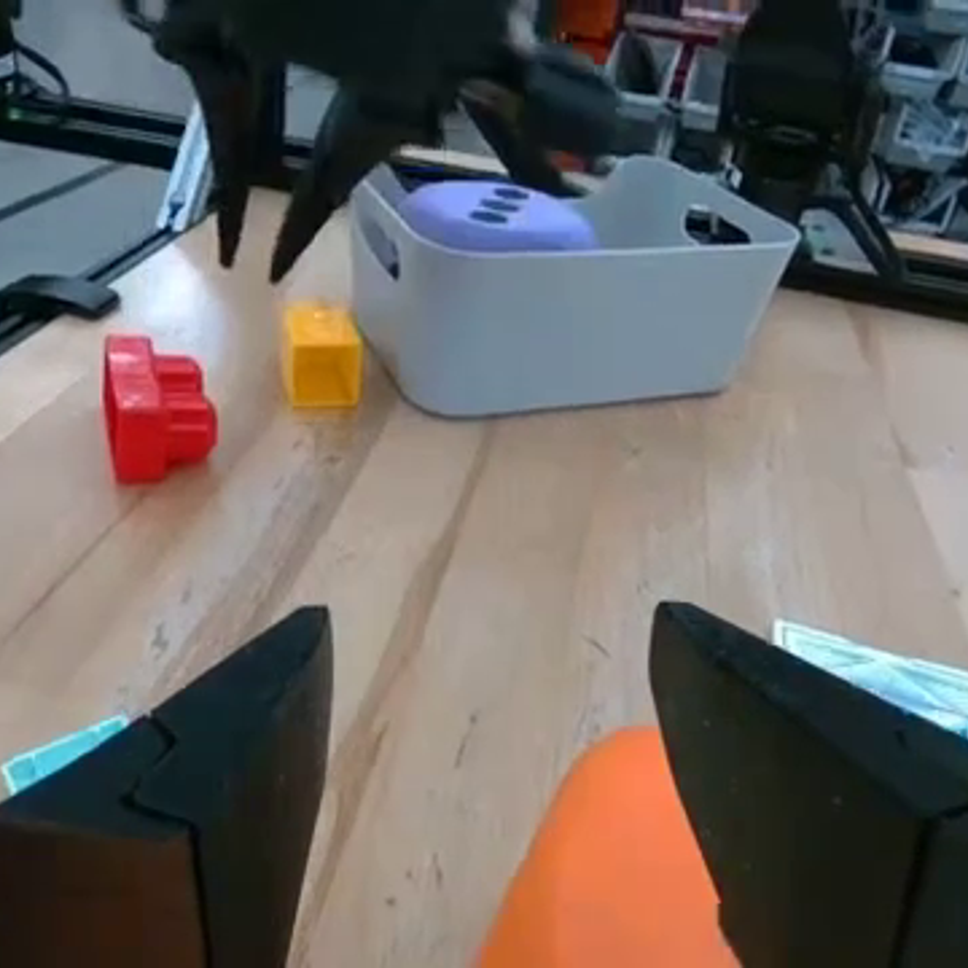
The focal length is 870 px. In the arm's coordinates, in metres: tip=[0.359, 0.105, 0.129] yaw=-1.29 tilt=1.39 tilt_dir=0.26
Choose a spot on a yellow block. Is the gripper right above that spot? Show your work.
Yellow block: at (321, 337)
Spot straight below the gripper: below the picture
Offset right in the picture ≈ -0.041 m
Offset up in the picture ≈ 0.280 m
Picture right, in the arm's axes = (cos(yaw), sin(yaw)) = (cos(-1.29), sin(-1.29)) = (0.277, -0.961)
Picture up, in the arm's axes = (-sin(yaw), cos(yaw)) = (0.961, 0.277)
Move = offset right * picture right + offset up * picture up = -0.041 * (0.277, -0.961) + 0.280 * (0.961, 0.277) = (0.258, 0.117) m
New position = tip + move = (0.359, 0.105) + (0.258, 0.117) = (0.617, 0.222) m
Length of the move = sqrt(0.258^2 + 0.117^2) = 0.283 m
Lined up (within 0.02 m)? 0.283 >= 0.02, so no
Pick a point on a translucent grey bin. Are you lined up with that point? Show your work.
Translucent grey bin: at (504, 332)
Spot straight below the gripper: below the picture
Offset right in the picture ≈ 0.038 m
Offset up in the picture ≈ 0.268 m
Picture right, in the arm's axes = (cos(yaw), sin(yaw)) = (cos(-1.29), sin(-1.29)) = (0.277, -0.961)
Picture up, in the arm's axes = (-sin(yaw), cos(yaw)) = (0.961, 0.277)
Move = offset right * picture right + offset up * picture up = 0.038 * (0.277, -0.961) + 0.268 * (0.961, 0.277) = (0.268, 0.038) m
New position = tip + move = (0.359, 0.105) + (0.268, 0.038) = (0.627, 0.143) m
Length of the move = sqrt(0.268^2 + 0.038^2) = 0.271 m
Lined up (within 0.02 m)? 0.271 >= 0.02, so no
